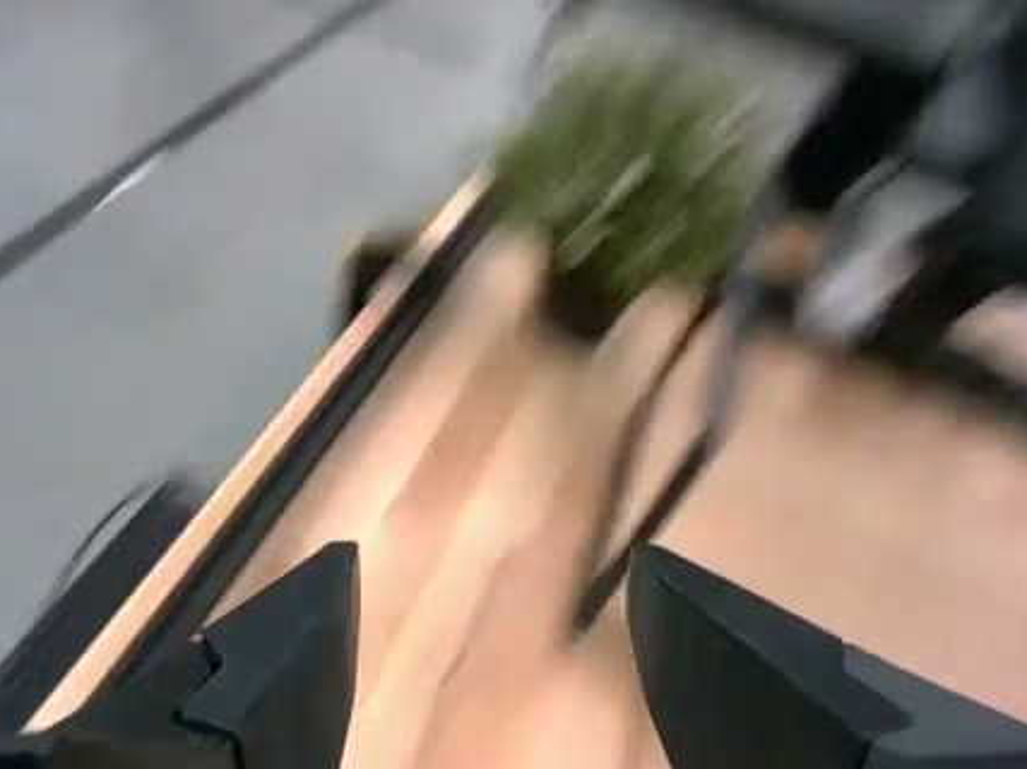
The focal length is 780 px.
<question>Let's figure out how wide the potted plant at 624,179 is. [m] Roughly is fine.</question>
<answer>I'd put it at 0.14 m.</answer>
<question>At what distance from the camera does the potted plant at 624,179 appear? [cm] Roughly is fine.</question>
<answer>Looks like 45 cm.</answer>
